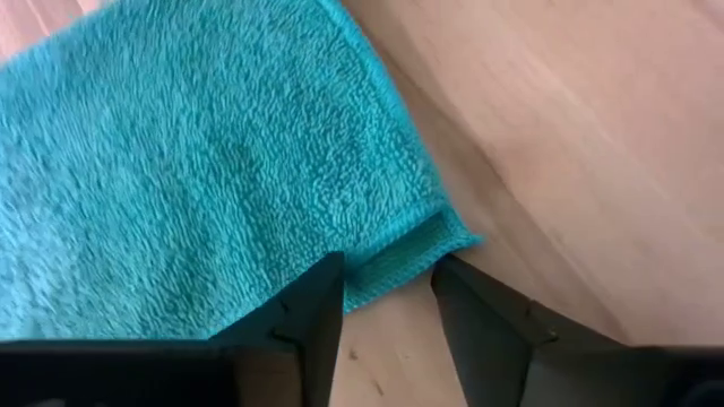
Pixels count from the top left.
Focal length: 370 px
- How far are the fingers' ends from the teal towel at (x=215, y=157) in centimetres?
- 6.6 centimeters.
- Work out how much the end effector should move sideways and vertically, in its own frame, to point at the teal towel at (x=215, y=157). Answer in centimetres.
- Left by 5.6 centimeters, up by 3.1 centimeters.
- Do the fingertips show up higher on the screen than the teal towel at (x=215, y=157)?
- No.
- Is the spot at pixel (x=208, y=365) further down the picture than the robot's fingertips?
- Yes.
